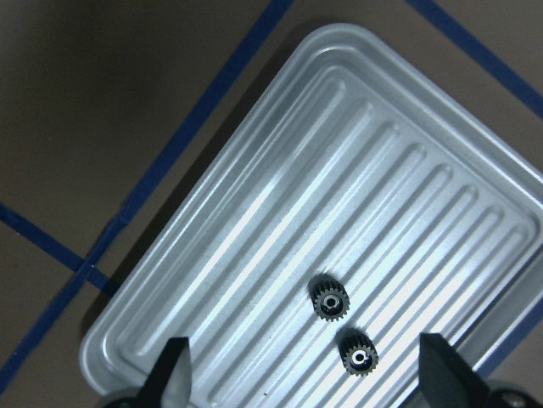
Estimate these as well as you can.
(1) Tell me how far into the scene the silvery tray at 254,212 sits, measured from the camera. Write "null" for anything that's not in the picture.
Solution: 9.1 inches
